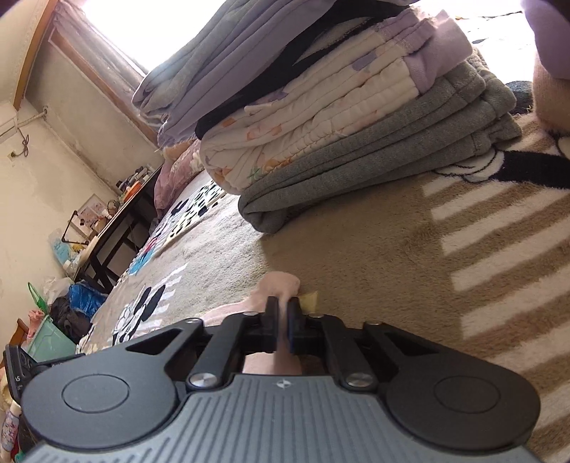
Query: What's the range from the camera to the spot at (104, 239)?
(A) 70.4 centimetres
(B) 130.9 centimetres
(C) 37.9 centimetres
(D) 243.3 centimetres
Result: B
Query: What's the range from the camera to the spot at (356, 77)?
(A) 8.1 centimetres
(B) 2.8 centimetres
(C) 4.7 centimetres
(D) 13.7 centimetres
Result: D
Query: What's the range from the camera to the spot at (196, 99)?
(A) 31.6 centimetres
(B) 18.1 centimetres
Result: B
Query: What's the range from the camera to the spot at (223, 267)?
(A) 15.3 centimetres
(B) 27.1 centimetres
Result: B
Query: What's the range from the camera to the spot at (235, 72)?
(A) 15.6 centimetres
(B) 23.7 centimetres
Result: A
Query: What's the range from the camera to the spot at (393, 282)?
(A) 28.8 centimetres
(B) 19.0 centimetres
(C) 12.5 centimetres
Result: C
